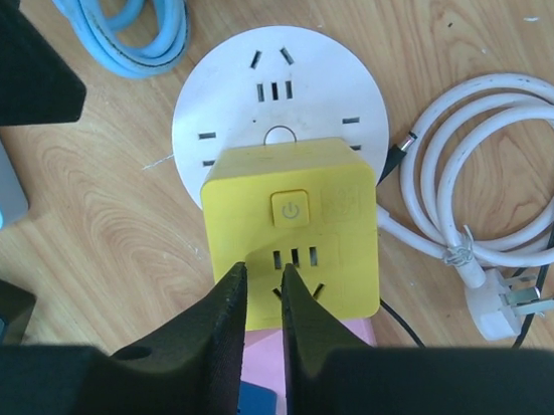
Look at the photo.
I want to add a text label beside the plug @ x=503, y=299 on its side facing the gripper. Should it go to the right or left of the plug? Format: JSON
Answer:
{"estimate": "left"}
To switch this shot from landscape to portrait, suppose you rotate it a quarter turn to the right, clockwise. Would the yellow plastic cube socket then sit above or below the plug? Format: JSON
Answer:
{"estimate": "above"}
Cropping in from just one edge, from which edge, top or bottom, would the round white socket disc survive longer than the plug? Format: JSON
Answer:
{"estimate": "bottom"}
